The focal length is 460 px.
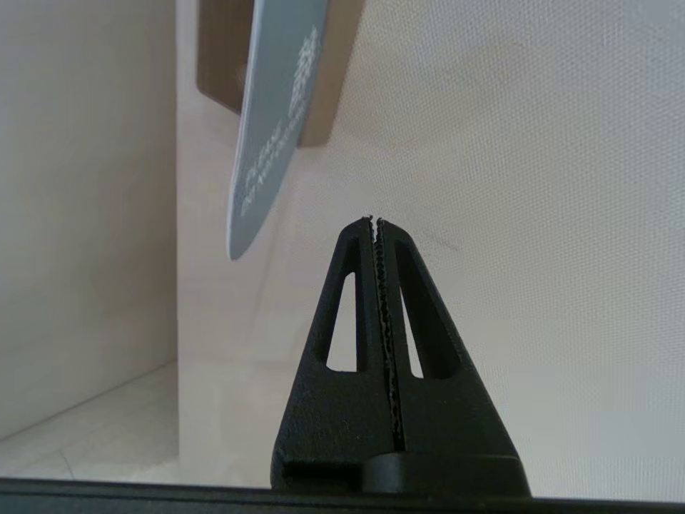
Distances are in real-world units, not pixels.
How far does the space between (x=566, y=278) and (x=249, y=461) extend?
1.313 ft

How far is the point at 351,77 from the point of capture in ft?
0.683

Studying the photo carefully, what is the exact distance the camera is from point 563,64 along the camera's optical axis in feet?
0.513

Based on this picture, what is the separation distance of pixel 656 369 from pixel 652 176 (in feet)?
0.256

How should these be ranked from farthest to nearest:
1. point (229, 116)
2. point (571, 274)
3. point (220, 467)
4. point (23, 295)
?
point (23, 295) → point (220, 467) → point (229, 116) → point (571, 274)

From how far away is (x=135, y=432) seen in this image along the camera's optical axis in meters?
0.900

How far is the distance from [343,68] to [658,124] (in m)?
0.124

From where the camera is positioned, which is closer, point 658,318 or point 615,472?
point 658,318

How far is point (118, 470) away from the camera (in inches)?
33.52

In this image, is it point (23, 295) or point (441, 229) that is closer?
point (441, 229)

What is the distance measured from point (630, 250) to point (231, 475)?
490 mm

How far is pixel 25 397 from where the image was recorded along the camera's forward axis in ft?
2.627

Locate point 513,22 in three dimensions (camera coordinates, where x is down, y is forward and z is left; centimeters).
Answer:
(-8.1, 16.0, -5.9)

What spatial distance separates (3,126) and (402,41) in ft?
1.724

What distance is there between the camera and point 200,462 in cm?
56.1

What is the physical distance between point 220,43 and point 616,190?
0.188 m

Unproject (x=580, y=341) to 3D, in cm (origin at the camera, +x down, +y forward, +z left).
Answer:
(3.5, 19.4, -9.9)

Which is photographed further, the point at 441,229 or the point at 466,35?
the point at 441,229

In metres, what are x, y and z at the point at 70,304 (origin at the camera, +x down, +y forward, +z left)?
(0.077, 0.732, 0.446)

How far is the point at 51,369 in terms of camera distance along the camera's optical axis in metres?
0.799

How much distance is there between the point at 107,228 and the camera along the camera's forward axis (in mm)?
686

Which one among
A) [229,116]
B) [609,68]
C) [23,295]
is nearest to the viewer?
[609,68]

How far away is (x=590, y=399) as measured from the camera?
20.4 centimetres
